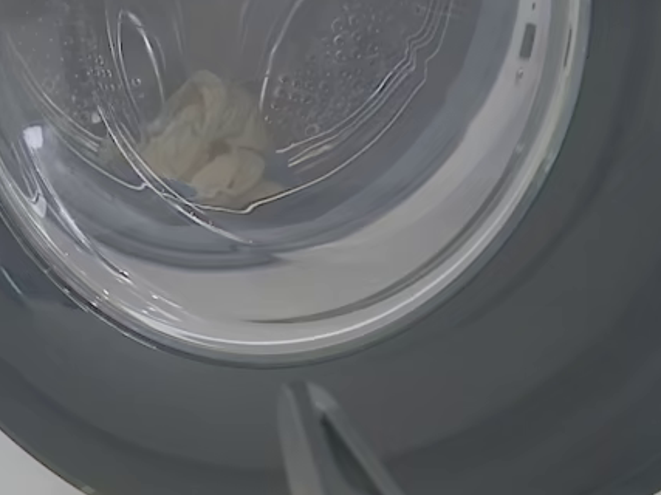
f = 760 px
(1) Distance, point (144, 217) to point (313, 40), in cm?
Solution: around 13.7 centimeters
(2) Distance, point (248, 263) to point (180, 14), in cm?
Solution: around 15.1 centimeters
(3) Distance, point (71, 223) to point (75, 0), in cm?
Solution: around 12.3 centimeters
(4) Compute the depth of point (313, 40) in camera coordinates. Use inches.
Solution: around 17.0 inches
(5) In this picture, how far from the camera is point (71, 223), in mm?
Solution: around 418 millimeters
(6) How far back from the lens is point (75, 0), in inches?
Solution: around 15.2 inches
